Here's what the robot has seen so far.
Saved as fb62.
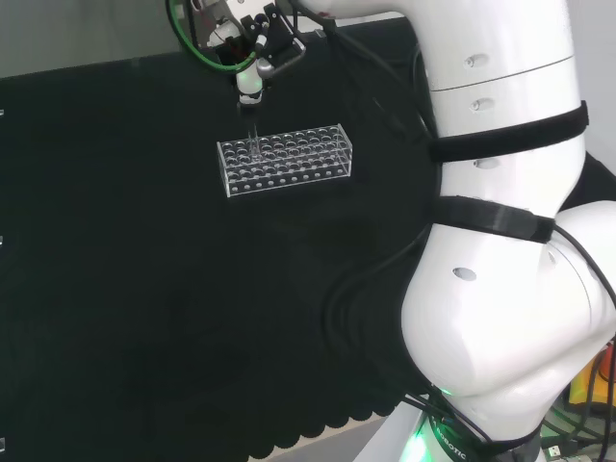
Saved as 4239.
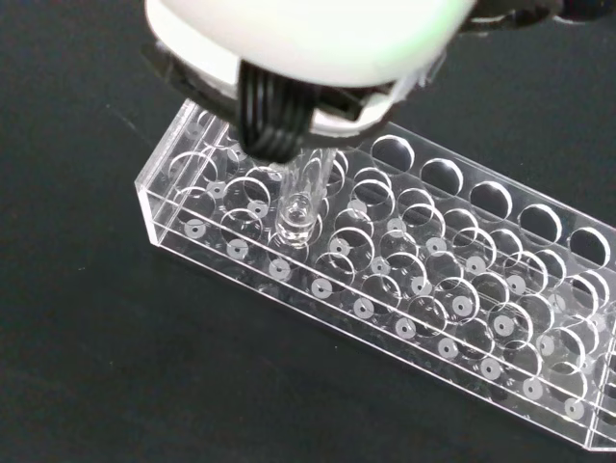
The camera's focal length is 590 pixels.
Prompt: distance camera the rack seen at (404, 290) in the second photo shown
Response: 30.3 centimeters

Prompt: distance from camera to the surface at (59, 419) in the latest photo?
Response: 26.3 centimeters

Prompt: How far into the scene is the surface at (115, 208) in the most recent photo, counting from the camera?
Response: 29.8 centimeters

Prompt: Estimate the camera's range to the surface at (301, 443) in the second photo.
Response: 27.7 centimeters

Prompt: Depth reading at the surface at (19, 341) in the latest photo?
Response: 27.1 centimeters

